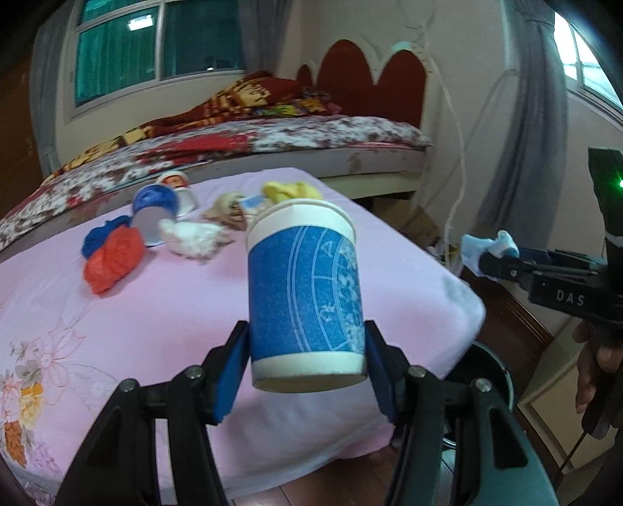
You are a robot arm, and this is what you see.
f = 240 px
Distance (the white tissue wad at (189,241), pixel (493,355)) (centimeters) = 58.7
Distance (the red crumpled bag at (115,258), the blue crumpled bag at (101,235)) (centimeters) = 11.6
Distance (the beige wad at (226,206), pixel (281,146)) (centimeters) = 40.0
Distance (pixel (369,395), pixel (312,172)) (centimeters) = 67.2
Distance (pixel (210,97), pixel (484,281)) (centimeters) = 224.3
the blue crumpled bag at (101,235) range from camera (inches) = 10.5
